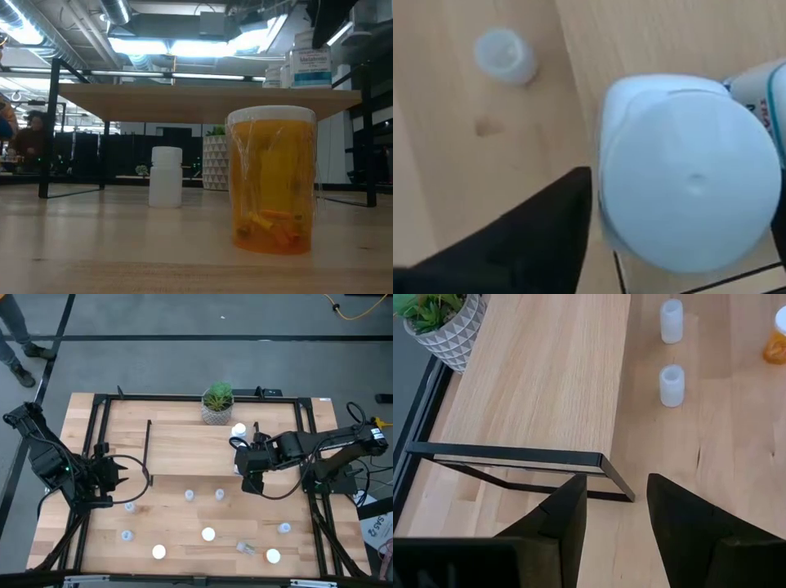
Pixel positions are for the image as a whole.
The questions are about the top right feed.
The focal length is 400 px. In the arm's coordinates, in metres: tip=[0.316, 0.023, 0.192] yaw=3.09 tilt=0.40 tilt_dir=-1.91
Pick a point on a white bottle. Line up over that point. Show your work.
White bottle: at (688, 187)
Where the gripper would land: (680, 184)
Error right in the picture ≈ -0.004 m
Error up in the picture ≈ 0.003 m
Picture right, in the arm's axes = (cos(yaw), sin(yaw)) = (cos(3.09), sin(3.09)) = (-0.999, 0.052)
Picture up, in the arm's axes = (-sin(yaw), cos(yaw)) = (-0.052, -0.999)
Move = error right × picture right + error up × picture up = -0.004 × (-0.999, 0.052) + 0.003 × (-0.052, -0.999) = (0.004, -0.003) m
Goal = tip + move = (0.316, 0.023) + (0.004, -0.003) = (0.320, 0.020) m
Length of the move = √(0.004² + (-0.003)²) = 0.005 m
Already lined up (within 0.02 m)? 0.005 < 0.02, so yes
